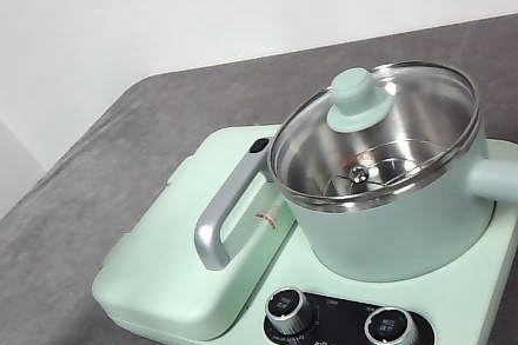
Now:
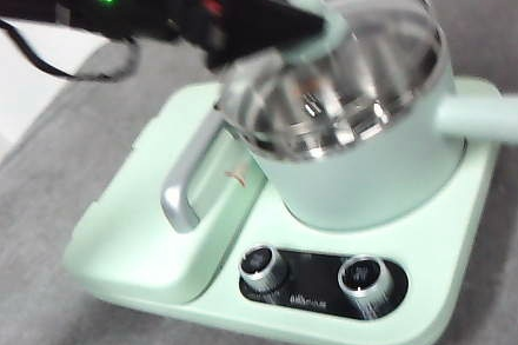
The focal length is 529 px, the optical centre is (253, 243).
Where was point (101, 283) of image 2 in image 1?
[127, 312]
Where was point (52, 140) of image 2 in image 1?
[86, 169]
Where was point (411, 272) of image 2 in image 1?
[437, 328]
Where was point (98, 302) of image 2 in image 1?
[121, 331]
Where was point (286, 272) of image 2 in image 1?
[312, 317]
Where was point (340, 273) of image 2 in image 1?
[367, 323]
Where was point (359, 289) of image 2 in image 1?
[385, 340]
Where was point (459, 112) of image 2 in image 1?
[491, 175]
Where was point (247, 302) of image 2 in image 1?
[271, 343]
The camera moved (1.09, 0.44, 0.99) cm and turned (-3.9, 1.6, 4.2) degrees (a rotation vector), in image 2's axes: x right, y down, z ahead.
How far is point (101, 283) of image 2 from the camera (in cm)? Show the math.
In image 1: (127, 312)
Lens distortion: small
Corrected for the turn = (127, 312) rotated by (3.9, -1.6, -4.2) degrees = (116, 286)
Disparity in x = 116 - 101 = 15 px
Pixels from centre = 116 - 253 = -137 px
Depth = (focal length * move right - pixels from centre * move ahead) / disparity = (529 * 1.09 - (-137) * 0.99) / 15 = (576.61 - (-135.63)) / 15 = 712.24 / 15 = 47.5 cm
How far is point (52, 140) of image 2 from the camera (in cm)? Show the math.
In image 1: (86, 169)
Lens distortion: small
Corrected for the turn = (86, 169) rotated by (3.9, -1.6, -4.2) degrees = (61, 144)
Disparity in x = 61 - 52 = 9 px, too small to triangulate
Depth by eye ≈ 89.7 cm
